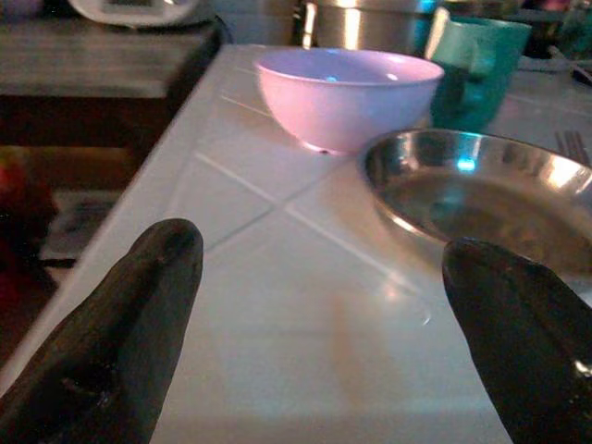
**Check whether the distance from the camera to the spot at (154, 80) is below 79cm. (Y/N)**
Y

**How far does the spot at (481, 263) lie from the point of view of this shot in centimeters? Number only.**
8.4

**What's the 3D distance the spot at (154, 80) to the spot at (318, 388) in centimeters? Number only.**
43.5

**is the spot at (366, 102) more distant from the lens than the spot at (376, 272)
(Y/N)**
Y

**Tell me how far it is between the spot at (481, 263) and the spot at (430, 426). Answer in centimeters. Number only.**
7.7

